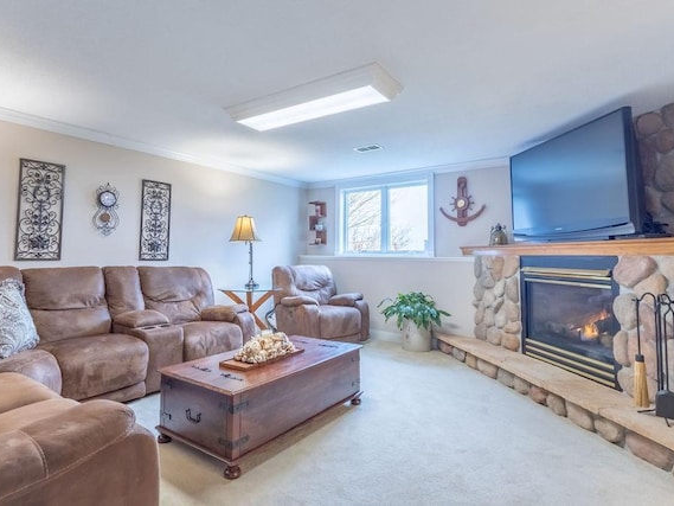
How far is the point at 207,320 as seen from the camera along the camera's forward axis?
11.5ft

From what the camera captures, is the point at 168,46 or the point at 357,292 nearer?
the point at 168,46

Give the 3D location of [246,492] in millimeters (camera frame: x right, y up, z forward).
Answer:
(-406, -1072, 1668)

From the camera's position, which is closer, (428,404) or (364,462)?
(364,462)

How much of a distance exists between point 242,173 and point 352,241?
181cm

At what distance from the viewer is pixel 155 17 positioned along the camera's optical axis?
1.75 m

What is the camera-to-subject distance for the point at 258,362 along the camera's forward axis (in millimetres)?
2204

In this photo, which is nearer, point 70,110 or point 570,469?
point 570,469

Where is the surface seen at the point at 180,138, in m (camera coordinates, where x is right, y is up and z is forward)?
(-1.50, 1.10, 3.53)

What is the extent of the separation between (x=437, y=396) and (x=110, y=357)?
2360 millimetres

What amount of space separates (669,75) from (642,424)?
6.88 ft

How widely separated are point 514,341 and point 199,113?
11.3 ft

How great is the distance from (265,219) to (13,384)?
363 cm

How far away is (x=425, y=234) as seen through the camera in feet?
15.9

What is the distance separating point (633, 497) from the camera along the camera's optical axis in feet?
5.65

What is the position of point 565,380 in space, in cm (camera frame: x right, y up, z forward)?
(163, -91, 274)

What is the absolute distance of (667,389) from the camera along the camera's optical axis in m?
2.25

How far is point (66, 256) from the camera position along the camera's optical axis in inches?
126

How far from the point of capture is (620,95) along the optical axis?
8.82 feet

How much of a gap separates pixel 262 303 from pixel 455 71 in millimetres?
3421

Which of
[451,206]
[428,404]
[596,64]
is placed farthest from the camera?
[451,206]

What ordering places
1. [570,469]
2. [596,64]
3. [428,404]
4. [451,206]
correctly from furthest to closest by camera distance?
[451,206] > [428,404] > [596,64] > [570,469]

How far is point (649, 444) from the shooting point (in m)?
2.02
